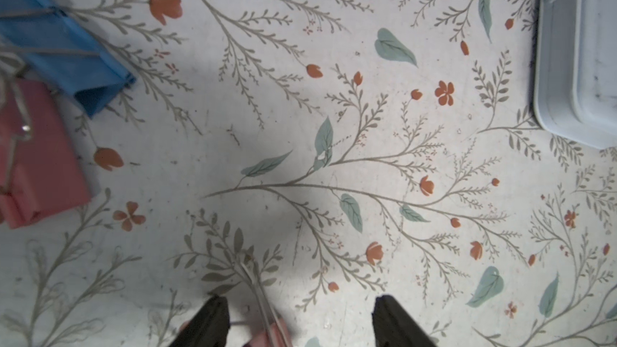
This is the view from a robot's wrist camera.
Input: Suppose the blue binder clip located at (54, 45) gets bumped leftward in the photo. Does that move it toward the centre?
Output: no
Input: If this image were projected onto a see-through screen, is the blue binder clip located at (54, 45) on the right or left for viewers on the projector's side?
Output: left
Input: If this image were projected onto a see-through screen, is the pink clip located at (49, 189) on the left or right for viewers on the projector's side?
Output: left
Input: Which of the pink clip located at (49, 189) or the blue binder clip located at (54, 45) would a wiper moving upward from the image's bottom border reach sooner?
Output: the pink clip
